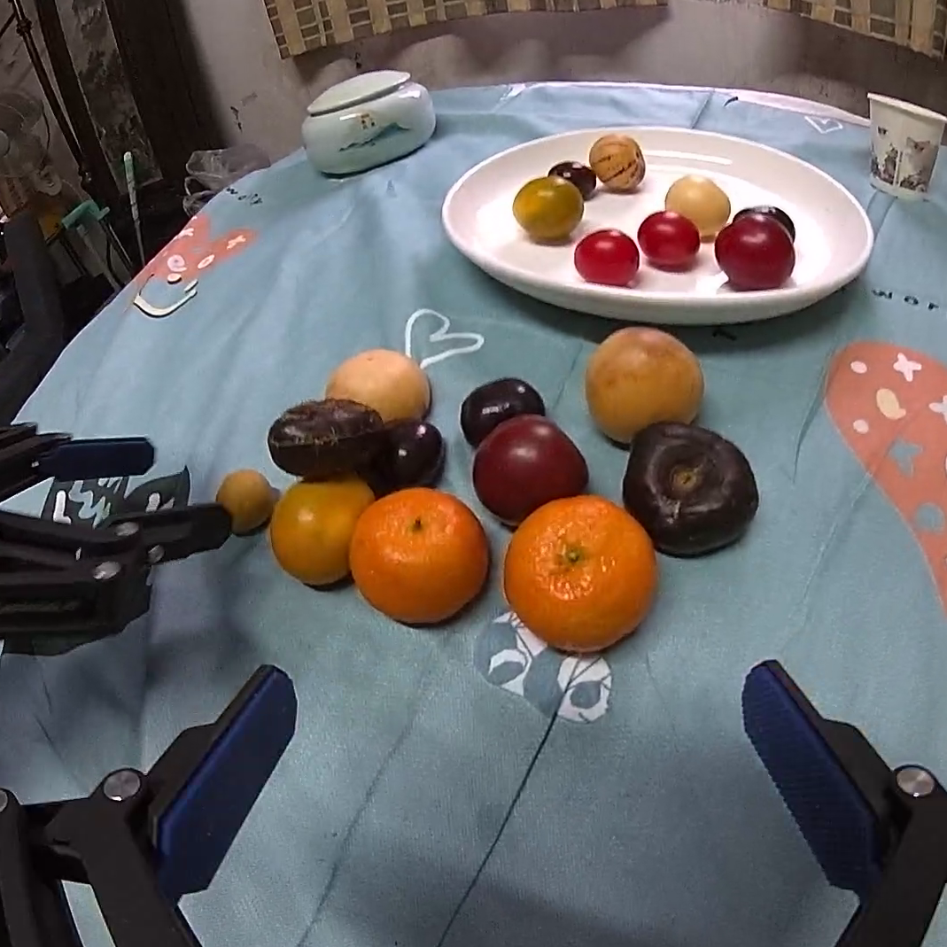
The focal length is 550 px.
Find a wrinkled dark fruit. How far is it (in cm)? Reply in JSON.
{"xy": [689, 489], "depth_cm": 17.2}
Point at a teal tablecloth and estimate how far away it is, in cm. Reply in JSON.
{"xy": [841, 706], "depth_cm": 14.3}
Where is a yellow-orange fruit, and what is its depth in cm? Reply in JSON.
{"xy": [322, 531], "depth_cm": 17.5}
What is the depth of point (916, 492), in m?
0.175
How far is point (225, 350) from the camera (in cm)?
29.3
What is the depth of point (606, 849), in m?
0.133
